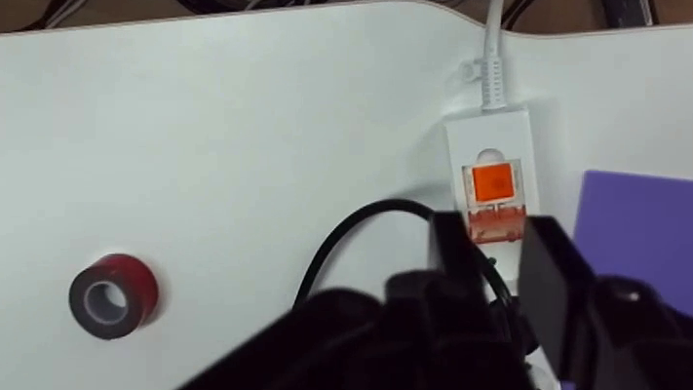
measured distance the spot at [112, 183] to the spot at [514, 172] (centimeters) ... 25.7
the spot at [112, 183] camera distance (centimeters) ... 47.2
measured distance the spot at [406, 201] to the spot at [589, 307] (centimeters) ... 31.2
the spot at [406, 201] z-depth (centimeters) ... 43.8
